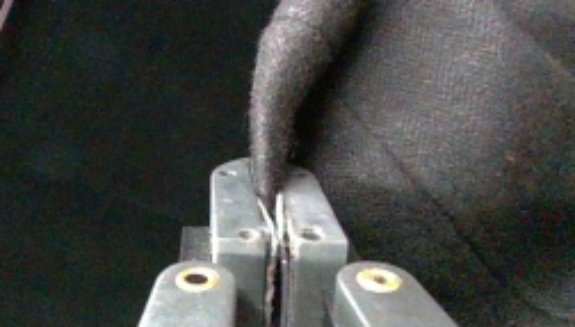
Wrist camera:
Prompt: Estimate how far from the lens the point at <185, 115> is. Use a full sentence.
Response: The distance between the lens and the point at <185, 115> is 1.22 m.

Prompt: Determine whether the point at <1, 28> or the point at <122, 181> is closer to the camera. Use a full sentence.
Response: From the camera's viewpoint, the closer of the point at <1, 28> and the point at <122, 181> is the point at <1, 28>.

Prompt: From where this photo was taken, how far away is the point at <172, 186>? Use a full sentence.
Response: Relative to the camera, the point at <172, 186> sits at a depth of 1.25 m.

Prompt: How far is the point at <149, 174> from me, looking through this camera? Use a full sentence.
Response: Relative to the camera, the point at <149, 174> sits at a depth of 1.21 m.

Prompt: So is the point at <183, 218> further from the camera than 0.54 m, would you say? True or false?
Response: True.

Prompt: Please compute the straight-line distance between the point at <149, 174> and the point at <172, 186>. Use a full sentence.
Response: A straight line from the point at <149, 174> to the point at <172, 186> would be 0.07 m long.

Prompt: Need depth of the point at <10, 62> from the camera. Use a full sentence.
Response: Seen from the camera, the point at <10, 62> lies at a depth of 0.98 m.

